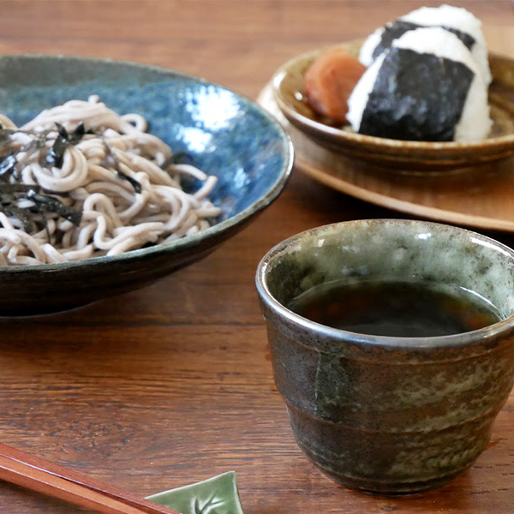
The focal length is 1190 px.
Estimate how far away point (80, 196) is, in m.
0.47
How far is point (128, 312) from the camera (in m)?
0.45
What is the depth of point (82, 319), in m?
0.44
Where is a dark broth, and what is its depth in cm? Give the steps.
Pixel: (395, 308)
Edge pixels: (290, 303), (501, 317)
Apparent size = sqrt((501 - 290)^2 + (317 - 303)^2) = 211 px
Real size: about 6.5 cm
Depth = focal length * real size / apparent size = 1190 * 6.5 / 211 = 36.7 cm
